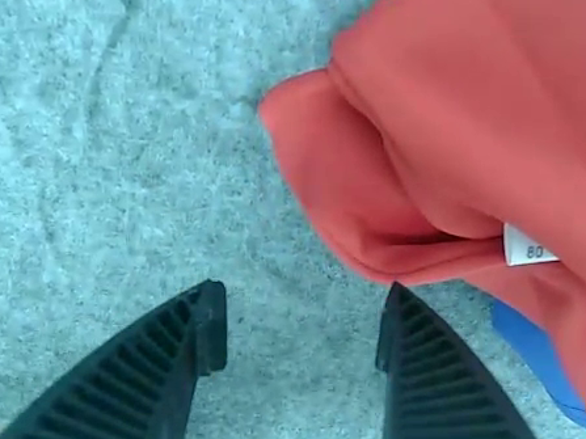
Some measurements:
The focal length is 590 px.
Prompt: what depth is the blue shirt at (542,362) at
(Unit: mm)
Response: Its depth is about 208 mm.

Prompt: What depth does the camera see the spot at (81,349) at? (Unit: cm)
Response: Maybe 21.9 cm.

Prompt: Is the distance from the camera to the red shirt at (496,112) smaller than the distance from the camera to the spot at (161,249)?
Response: yes

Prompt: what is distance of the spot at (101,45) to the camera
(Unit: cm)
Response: Roughly 17.7 cm from the viewpoint.

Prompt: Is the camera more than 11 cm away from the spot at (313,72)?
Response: yes

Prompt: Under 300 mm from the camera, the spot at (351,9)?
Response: yes

